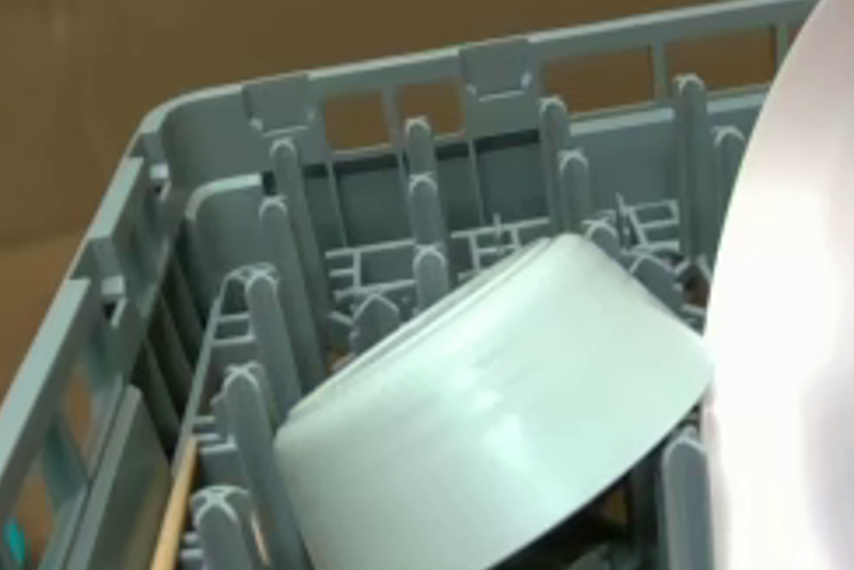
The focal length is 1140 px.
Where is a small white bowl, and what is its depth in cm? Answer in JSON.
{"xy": [477, 424], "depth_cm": 23.8}
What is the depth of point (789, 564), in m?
0.262
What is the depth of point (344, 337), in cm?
46.7
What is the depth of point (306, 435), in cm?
26.3
